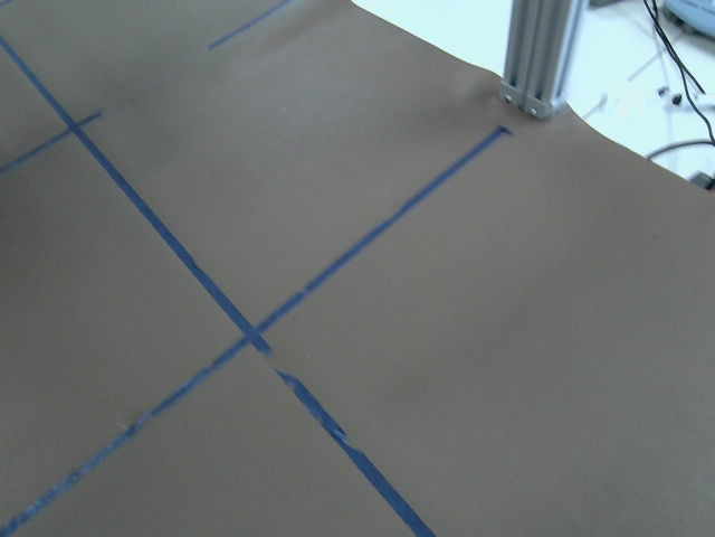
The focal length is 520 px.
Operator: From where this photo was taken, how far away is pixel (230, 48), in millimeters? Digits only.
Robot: 706
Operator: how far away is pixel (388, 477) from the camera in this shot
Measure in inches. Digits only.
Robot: 15.0
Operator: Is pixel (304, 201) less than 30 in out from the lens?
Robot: yes
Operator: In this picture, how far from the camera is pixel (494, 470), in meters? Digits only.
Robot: 0.375
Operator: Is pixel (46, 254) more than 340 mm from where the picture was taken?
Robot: yes
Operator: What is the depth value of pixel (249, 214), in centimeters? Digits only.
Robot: 53.9
